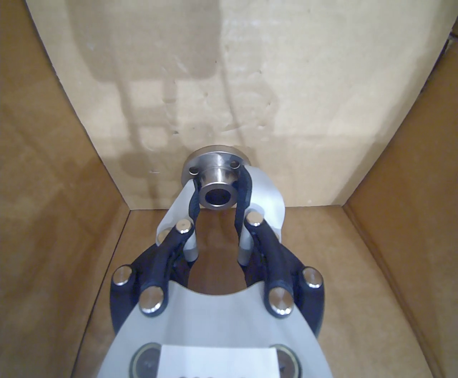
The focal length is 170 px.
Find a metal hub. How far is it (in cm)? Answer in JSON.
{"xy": [215, 165], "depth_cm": 12.3}
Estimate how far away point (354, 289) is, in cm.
11.5
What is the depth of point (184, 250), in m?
0.083
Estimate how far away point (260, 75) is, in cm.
9.0
